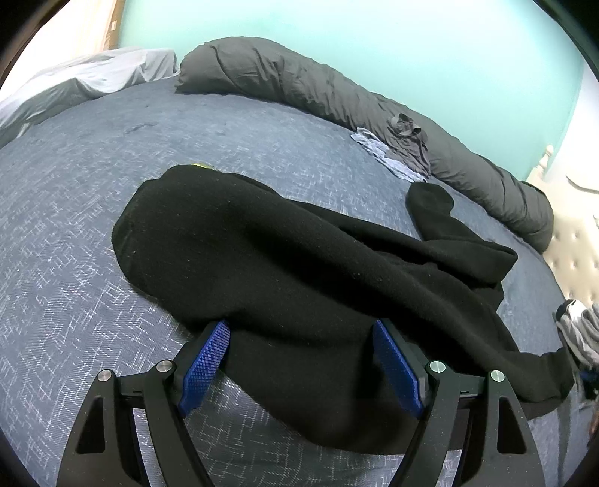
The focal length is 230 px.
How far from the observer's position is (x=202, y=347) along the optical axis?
0.265 feet

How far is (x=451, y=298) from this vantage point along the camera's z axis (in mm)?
159

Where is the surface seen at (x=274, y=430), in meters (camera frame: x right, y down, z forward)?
(-0.017, 0.110, 0.113)

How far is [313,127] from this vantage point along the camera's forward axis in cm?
54.1

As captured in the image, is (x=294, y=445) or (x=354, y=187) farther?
(x=354, y=187)

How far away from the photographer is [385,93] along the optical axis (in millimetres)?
797

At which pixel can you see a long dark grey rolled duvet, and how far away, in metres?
(337, 97), 0.594 metres

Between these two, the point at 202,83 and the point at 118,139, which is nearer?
the point at 118,139

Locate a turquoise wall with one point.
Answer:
(374, 37)

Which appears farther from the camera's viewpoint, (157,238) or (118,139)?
(118,139)

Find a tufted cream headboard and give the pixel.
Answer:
[572, 254]

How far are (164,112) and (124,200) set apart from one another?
1.141ft

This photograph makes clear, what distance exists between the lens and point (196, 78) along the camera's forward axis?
19.21 inches

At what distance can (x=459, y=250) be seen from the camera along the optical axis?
0.19 m

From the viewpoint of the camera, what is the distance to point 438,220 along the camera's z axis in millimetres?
312

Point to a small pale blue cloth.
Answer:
(378, 150)

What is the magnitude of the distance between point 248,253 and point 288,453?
0.414ft

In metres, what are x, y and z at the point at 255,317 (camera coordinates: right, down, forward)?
(-0.022, 0.031, 0.110)

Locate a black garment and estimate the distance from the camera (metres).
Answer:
(284, 262), 0.111 metres

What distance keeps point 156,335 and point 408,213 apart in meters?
0.40

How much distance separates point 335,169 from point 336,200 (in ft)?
0.36

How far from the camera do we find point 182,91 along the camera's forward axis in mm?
520

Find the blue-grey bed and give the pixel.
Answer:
(75, 232)
